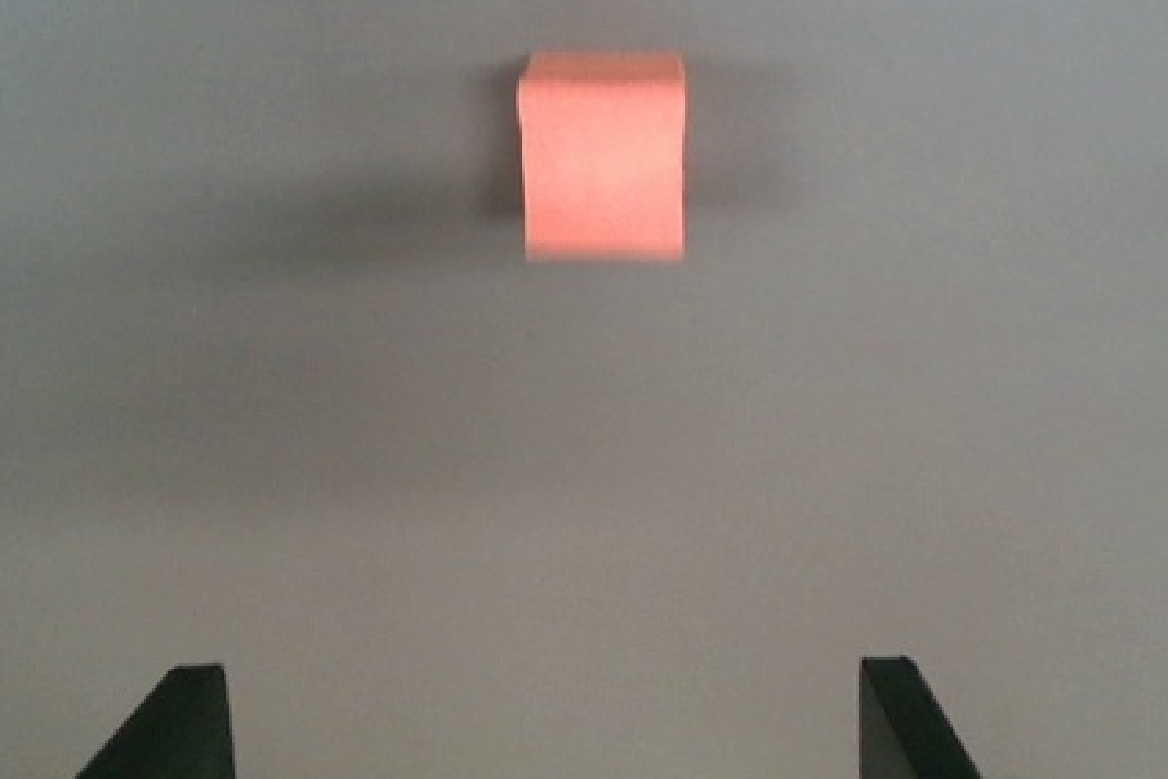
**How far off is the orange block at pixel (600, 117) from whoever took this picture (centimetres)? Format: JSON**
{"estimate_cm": 38.3}

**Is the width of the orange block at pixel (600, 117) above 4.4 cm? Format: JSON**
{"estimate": true}

